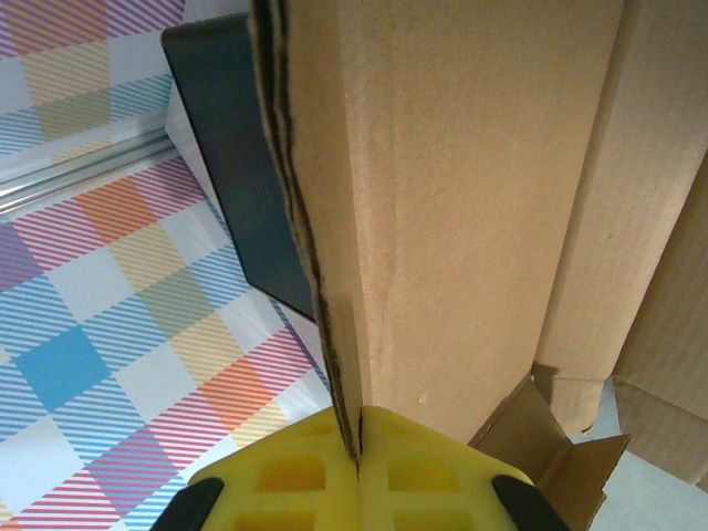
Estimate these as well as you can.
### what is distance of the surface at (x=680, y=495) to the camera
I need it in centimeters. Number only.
30.7

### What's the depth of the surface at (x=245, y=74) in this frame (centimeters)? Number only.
32.7

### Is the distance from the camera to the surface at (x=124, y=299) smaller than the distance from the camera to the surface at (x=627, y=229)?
no

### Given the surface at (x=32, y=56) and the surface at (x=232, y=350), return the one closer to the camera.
surface at (x=32, y=56)

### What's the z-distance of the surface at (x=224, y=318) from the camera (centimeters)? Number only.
71.4

